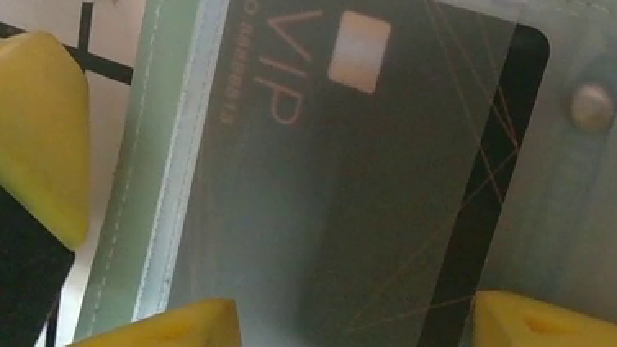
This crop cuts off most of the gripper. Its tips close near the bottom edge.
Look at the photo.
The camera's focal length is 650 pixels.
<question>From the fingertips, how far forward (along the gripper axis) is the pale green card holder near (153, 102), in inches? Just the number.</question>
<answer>1.7</answer>
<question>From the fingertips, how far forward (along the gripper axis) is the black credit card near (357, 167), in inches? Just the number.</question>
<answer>0.6</answer>
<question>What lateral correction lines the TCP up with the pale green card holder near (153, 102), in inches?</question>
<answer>1.5 left</answer>
